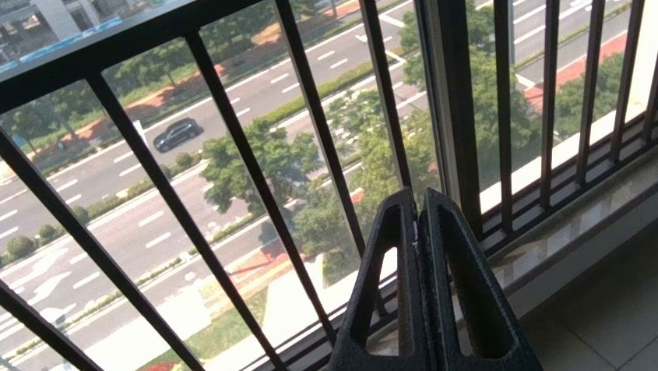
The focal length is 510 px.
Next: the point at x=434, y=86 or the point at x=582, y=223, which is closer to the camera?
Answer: the point at x=434, y=86
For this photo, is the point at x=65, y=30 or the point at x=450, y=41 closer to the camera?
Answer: the point at x=65, y=30
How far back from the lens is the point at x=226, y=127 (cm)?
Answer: 81.8 centimetres
